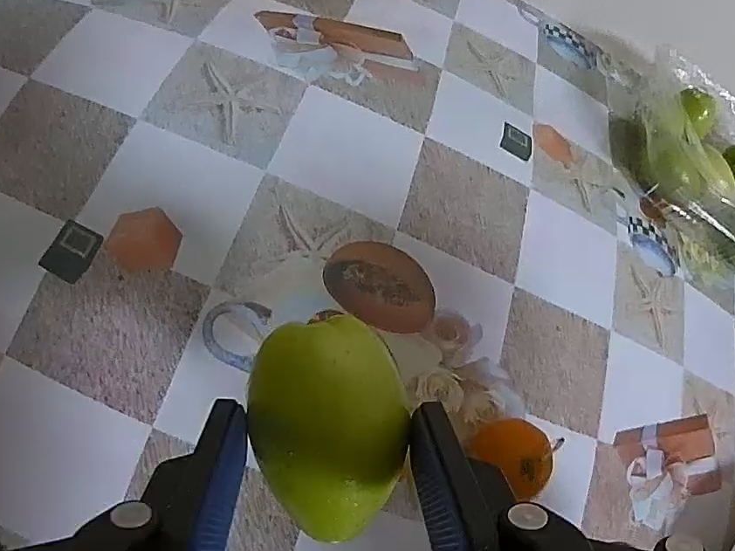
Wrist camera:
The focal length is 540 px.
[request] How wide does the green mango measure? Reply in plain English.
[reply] The span of the green mango from edge to edge is 3.5 centimeters.
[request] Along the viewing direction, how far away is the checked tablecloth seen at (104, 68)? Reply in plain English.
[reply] The depth of the checked tablecloth is 24.2 centimeters.
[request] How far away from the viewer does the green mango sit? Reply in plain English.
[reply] Measured from the camera, the green mango is 10.9 centimeters away.
